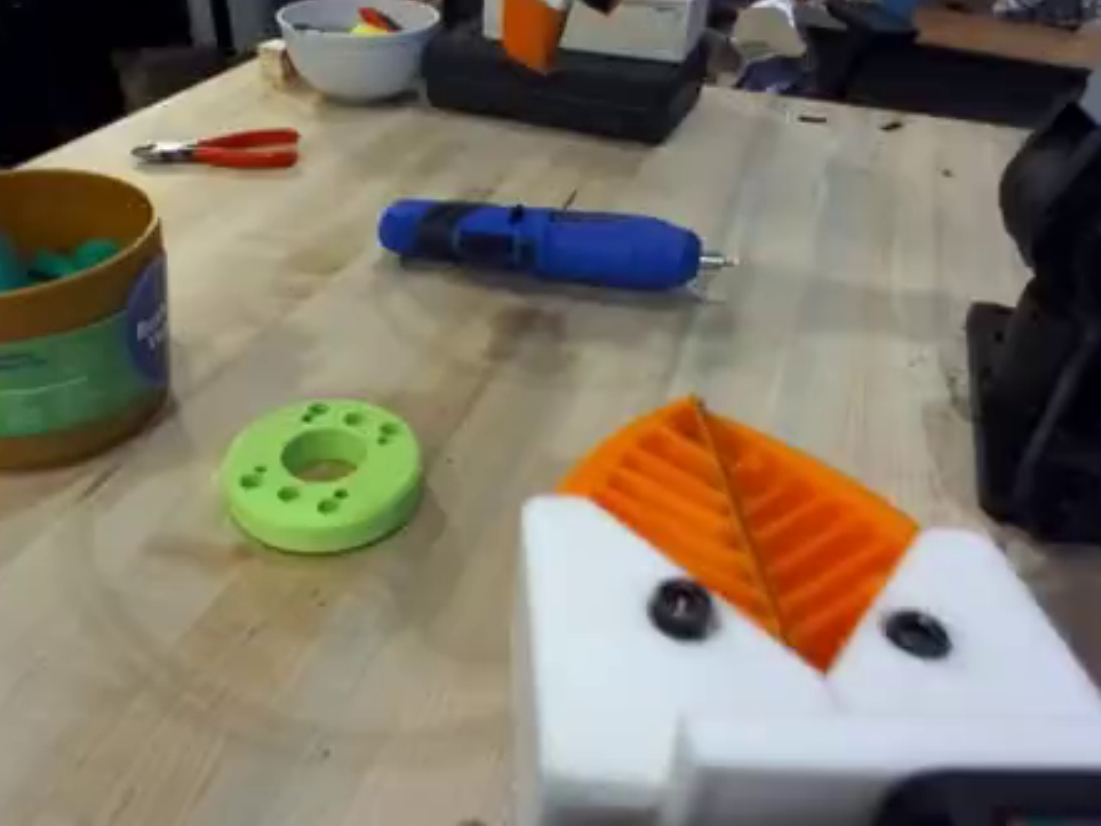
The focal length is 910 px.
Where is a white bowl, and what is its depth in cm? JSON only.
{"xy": [355, 41], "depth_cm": 80.0}
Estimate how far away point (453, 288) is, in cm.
58.1
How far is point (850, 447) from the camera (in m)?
0.46
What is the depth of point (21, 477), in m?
0.42
